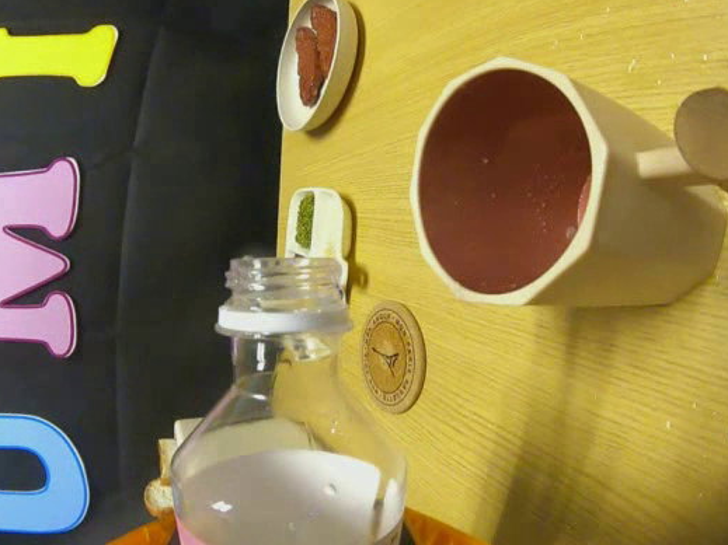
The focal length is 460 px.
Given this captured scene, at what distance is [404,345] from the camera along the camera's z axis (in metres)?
0.34

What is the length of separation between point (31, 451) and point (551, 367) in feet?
2.43

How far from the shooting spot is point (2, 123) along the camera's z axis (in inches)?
21.10

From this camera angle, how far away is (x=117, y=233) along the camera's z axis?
61.7 cm

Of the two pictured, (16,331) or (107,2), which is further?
(107,2)

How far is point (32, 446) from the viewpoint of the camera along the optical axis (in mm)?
535

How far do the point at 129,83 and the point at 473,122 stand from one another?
70.8 centimetres

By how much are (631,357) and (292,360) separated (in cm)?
15.8

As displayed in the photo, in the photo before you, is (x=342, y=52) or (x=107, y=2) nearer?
(x=342, y=52)

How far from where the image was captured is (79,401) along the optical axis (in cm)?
57.6

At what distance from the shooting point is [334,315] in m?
0.10

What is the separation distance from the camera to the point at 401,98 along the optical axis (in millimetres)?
373

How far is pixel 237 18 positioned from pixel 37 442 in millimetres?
920

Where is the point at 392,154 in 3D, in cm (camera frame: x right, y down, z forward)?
(2.6, -11.8, 38.9)

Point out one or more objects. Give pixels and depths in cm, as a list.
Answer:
- wooden table (650,436): 16.1 cm
- cream faceted cup (560,189): 17.1 cm
- small round dish (317,59): 50.5 cm
- small round wooden coaster (392,357): 34.8 cm

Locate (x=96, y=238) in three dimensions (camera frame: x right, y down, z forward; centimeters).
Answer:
(-39.4, -6.9, 60.2)

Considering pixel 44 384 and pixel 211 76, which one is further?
pixel 211 76

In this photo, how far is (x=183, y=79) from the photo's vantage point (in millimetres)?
671
